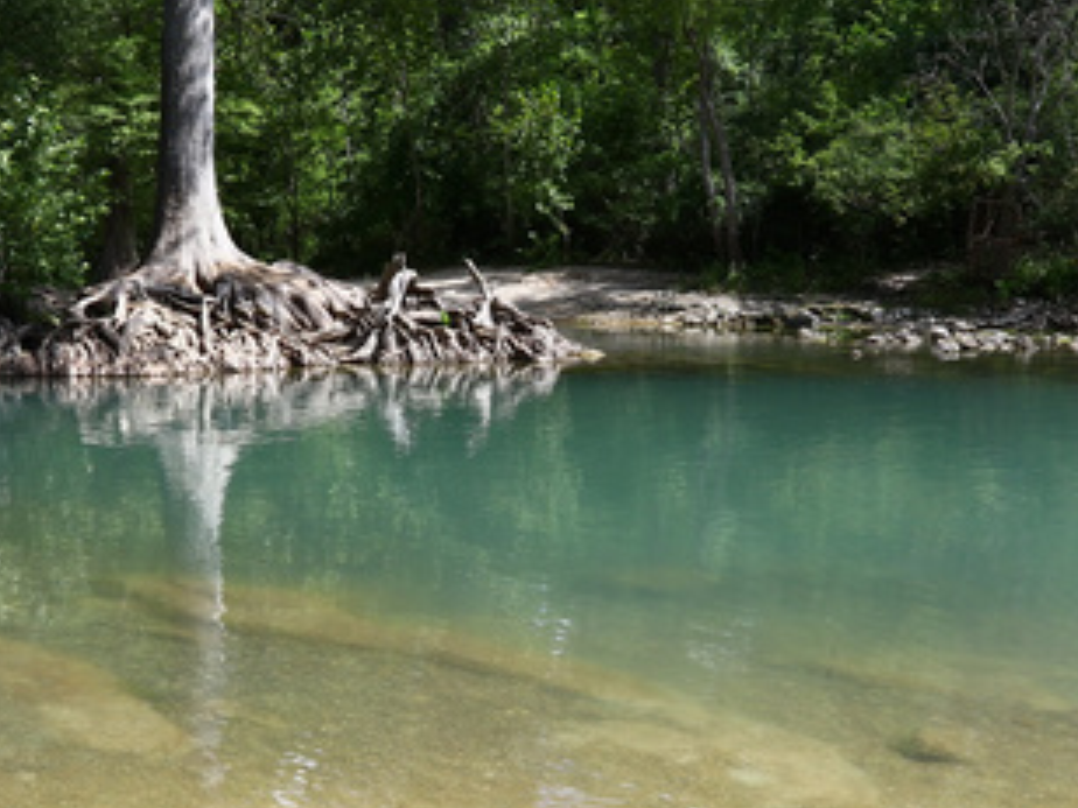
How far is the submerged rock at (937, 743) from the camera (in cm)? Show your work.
Edge pixels: (892, 743), (973, 747)
Actual span ≈ 26.3 cm
Span in pixels = √((973 − 892)² + (747 − 743)²) = 81 px
Focal length ≈ 1560 px
Depth = focal length × actual span ÷ span in pixels = 1560 × 26.3 ÷ 81 = 506.5 cm
